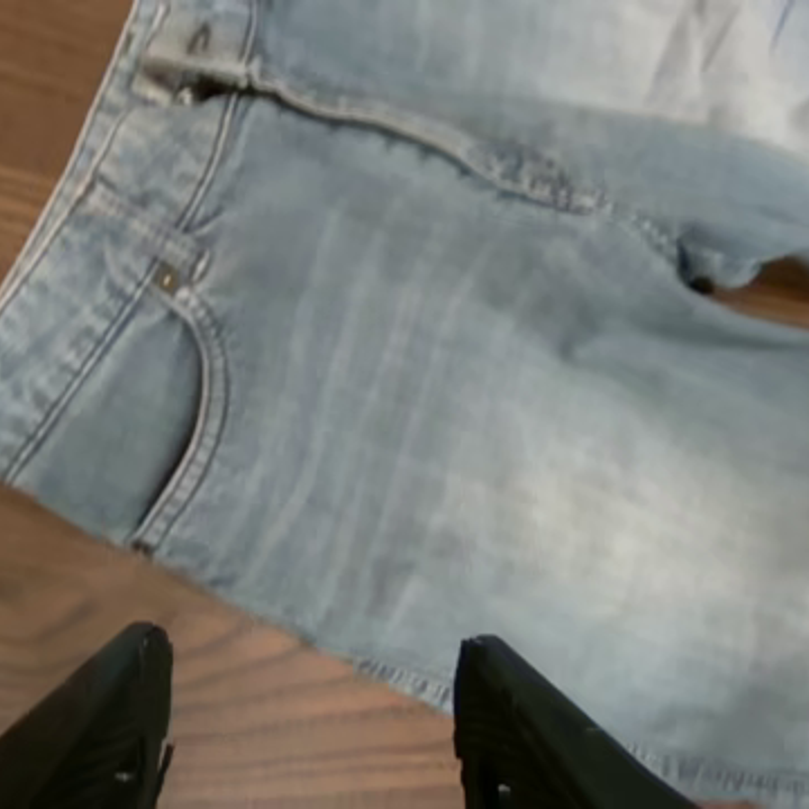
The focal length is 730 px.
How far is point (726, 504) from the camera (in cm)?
34.8
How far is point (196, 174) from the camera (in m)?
0.315
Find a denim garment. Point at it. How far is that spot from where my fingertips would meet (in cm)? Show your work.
Where the fingertips would meet: at (311, 664), depth ≈ 9.5 cm
Denim garment: at (349, 367), depth ≈ 31.8 cm
Forward = object depth - fingertip depth = 31.8 - 9.5 = 22.3 cm
Right of the fingertips ≈ 1.4 cm
Down from the fingertips ≈ -5.1 cm
Total distance = sqrt(forward^2 + right^2 + down^2) = sqrt(22.3^2 + 1.4^2 + (-5.1)^2) = 22.9 cm
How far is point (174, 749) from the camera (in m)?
0.287
